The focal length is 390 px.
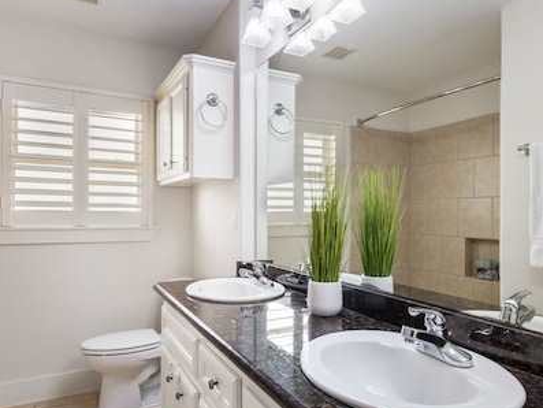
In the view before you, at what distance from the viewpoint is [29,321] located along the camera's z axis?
2.63 m

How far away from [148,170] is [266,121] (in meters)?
1.16

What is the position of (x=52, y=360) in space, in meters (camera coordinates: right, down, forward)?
(-1.48, 1.07, 2.67)

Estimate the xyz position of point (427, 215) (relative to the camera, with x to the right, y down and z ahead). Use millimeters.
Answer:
(493, 38, 1227)

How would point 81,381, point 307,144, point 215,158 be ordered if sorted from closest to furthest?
1. point 307,144
2. point 215,158
3. point 81,381

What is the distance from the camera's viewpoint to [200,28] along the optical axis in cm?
276

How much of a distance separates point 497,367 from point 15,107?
2963 millimetres

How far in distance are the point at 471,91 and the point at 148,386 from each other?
253 centimetres

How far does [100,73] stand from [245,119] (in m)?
1.28

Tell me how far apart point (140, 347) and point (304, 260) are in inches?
50.7

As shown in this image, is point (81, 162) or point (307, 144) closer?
point (307, 144)

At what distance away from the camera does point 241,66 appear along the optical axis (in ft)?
7.60

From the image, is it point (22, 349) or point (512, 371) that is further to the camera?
point (22, 349)

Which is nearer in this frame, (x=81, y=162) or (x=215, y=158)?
(x=215, y=158)

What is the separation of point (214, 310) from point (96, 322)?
5.48 ft

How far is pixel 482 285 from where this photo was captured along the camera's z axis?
43.0 inches

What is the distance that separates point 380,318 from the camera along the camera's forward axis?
4.48ft

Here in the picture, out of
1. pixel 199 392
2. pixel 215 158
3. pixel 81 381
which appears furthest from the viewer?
pixel 81 381

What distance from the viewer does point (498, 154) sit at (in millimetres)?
1040

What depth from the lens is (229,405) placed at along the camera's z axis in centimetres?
113

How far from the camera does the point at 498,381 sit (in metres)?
0.82

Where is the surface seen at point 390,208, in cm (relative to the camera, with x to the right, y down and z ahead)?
(41, 2, 134)

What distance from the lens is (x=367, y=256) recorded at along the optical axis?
1.45 metres
